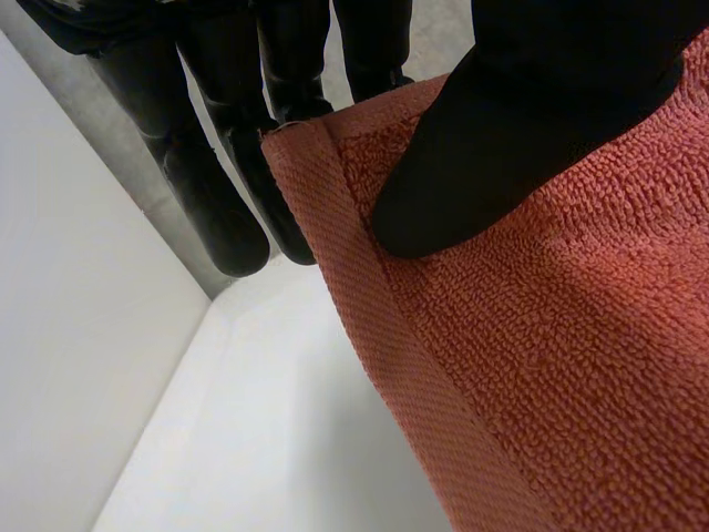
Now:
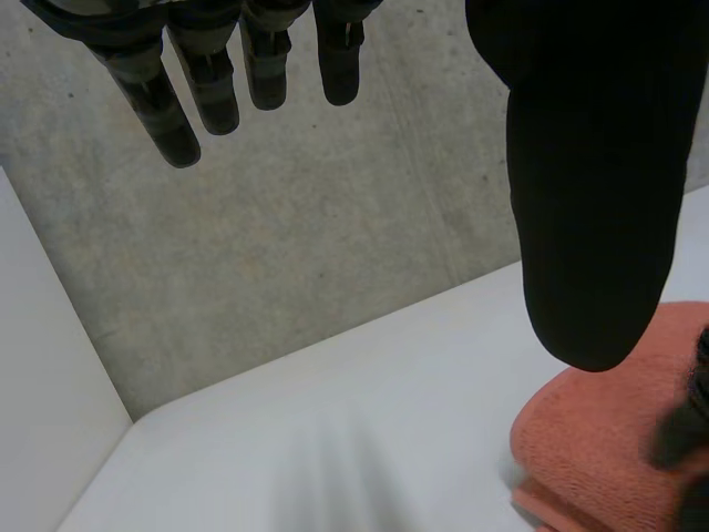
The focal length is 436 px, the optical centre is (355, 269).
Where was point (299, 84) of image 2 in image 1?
out of view
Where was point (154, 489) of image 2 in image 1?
[257, 349]
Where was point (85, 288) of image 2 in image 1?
[121, 150]
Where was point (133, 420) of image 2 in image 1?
[210, 299]
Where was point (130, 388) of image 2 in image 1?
[200, 264]
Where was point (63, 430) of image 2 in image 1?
[135, 304]
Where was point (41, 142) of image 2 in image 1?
out of view
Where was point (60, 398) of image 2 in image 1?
[122, 270]
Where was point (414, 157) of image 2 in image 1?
out of view
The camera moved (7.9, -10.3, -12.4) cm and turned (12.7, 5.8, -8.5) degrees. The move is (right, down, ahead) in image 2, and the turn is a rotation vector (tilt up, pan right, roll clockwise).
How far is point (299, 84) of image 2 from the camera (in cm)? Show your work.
Match in image 1: out of view, so can't triangulate
Depth by eye ≈ 64.6 cm
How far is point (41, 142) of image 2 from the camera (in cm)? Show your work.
Match in image 1: out of view, so can't triangulate
Depth by eye ≈ 60.7 cm
